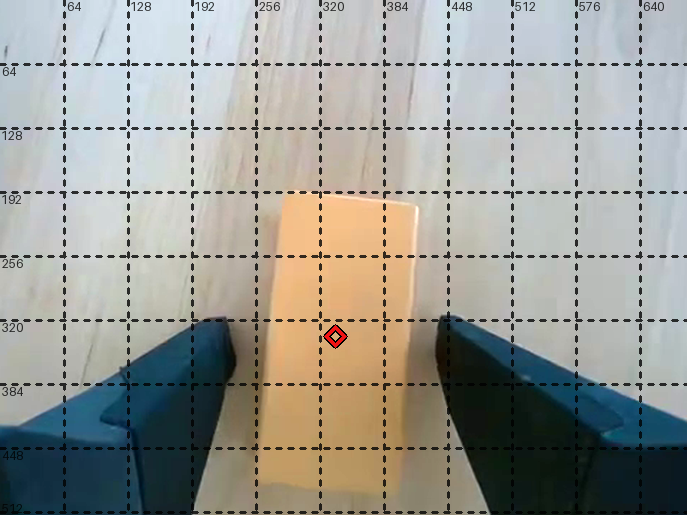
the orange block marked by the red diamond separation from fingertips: 1.7cm.
